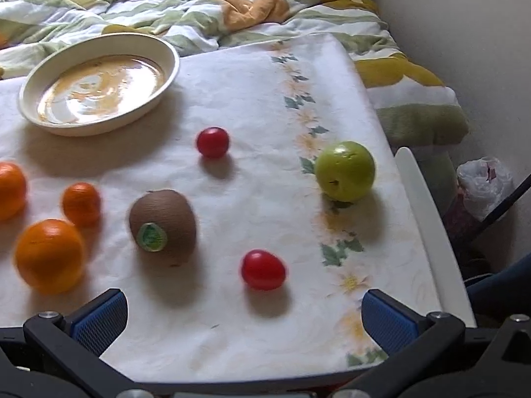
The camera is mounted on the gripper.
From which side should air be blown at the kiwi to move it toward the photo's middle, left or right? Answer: left
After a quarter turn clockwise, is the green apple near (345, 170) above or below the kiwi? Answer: below
